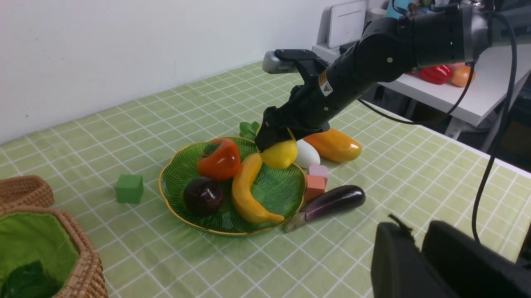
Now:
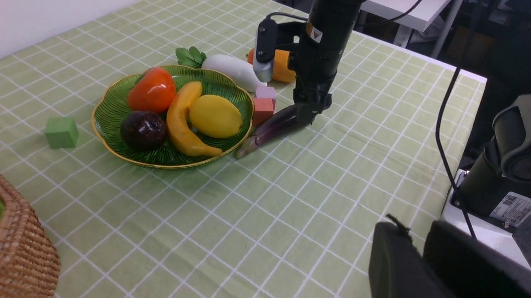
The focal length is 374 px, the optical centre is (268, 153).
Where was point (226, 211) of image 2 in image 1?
[270, 286]
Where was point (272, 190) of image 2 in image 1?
[317, 269]
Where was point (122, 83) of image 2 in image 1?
[189, 149]
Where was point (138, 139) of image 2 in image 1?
[200, 204]
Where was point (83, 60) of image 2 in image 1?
[156, 124]
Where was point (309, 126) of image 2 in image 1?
[358, 207]
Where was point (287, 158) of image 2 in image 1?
[335, 238]
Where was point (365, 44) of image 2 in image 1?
[418, 133]
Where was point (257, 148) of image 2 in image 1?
[305, 224]
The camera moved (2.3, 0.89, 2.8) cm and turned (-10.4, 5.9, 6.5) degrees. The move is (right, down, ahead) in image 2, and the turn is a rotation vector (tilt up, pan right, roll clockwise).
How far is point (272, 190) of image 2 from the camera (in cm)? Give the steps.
Same point in image 1: (317, 269)
Lens distortion: small
Without the rotation = (317, 269) rotated by (10.4, -5.9, -6.5) degrees = (286, 193)
Parallax in x = 286 − 272 = 14 px
Pixels from centre = 286 − 268 = 18 px
Depth = (focal length × move right − pixels from centre × move ahead) ÷ parallax = (374 × 2.3 − 18 × 2.8) ÷ 14 = (860.2 − 50.4) ÷ 14 = 809.8 ÷ 14 = 57.8 cm
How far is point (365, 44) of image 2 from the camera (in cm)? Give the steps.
Same point in image 1: (418, 133)
Lens distortion: small
Without the rotation = (418, 133) rotated by (10.4, -5.9, -6.5) degrees = (372, 51)
Parallax in x = 372 − 365 = 7 px, too small to triangulate
Depth by eye ≈ 90.5 cm
